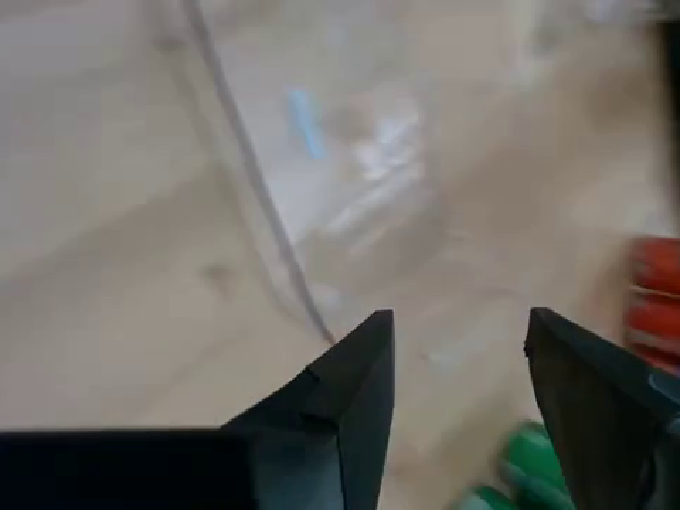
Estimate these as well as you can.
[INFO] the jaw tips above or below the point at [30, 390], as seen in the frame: above
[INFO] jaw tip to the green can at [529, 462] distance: 14.2 inches
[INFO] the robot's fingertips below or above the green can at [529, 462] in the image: above
